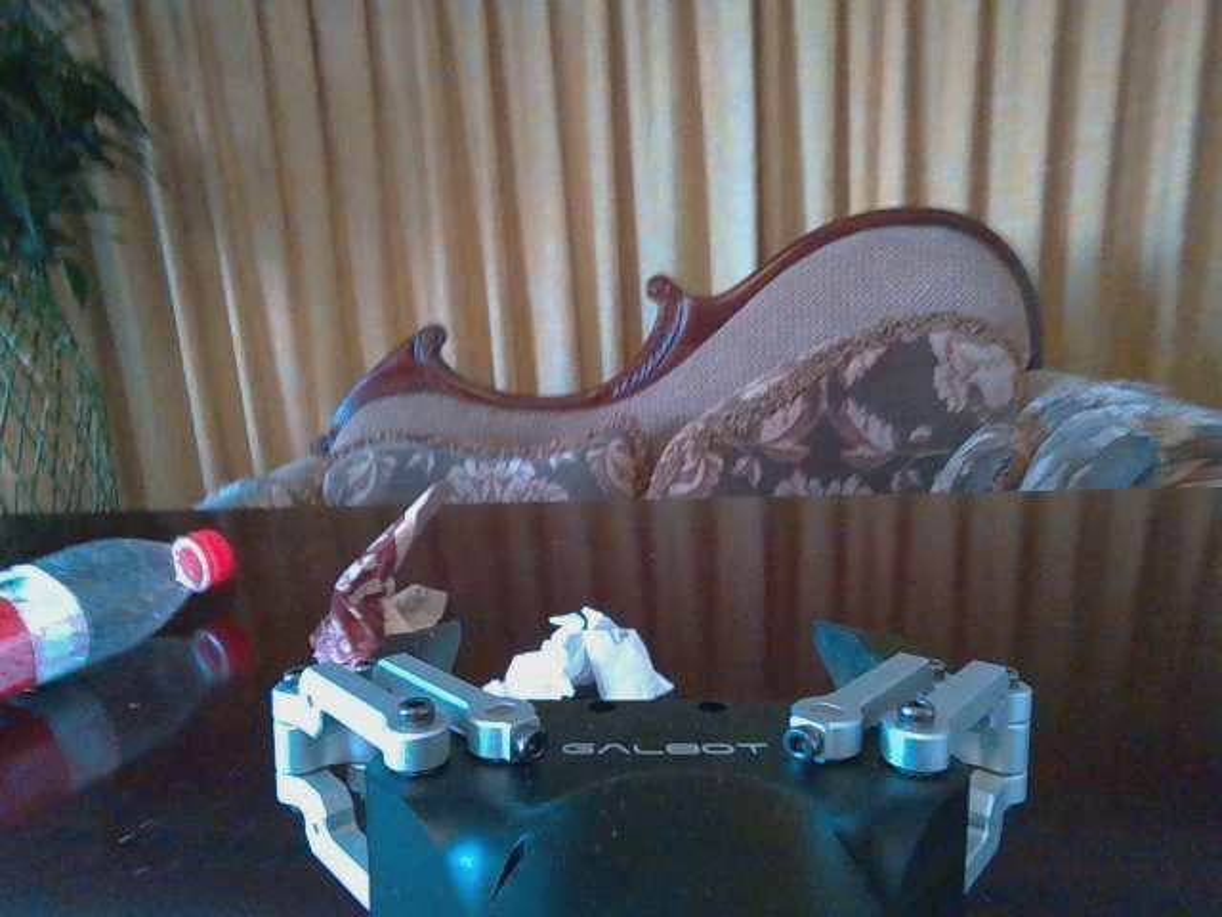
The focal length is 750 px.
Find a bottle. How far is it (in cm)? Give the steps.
Position in the image: (86, 604)
Edge pixels: (86, 543), (127, 651)
Apparent span = √((127 - 86)² + (651 - 543)²) = 116 px
True span ≈ 5.9 cm
Depth = focal length × true span / apparent span = 750 × 5.9 / 116 = 38.1 cm
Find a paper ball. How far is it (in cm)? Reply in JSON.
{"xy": [583, 656], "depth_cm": 31.4}
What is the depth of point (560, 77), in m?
2.101
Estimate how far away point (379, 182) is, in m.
2.246
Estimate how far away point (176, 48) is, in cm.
222.1
